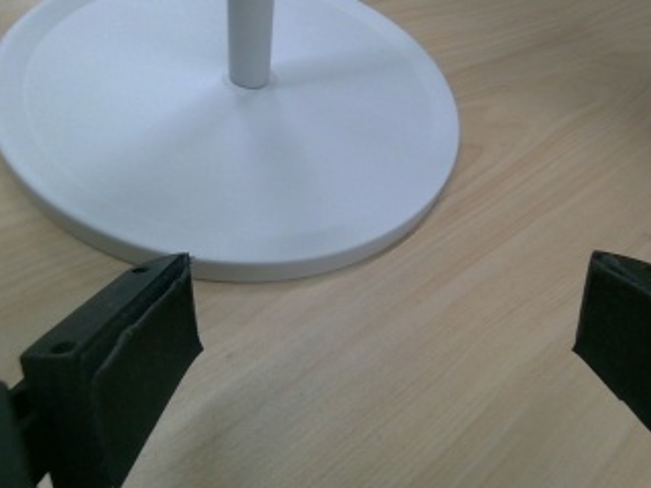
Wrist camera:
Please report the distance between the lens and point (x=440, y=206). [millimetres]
I'd say 200 mm.
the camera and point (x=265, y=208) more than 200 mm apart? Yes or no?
No
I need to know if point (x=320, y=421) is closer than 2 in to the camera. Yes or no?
No
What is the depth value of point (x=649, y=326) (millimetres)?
Estimated at 74 mm.
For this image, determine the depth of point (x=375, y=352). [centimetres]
I'd say 15.6 cm.
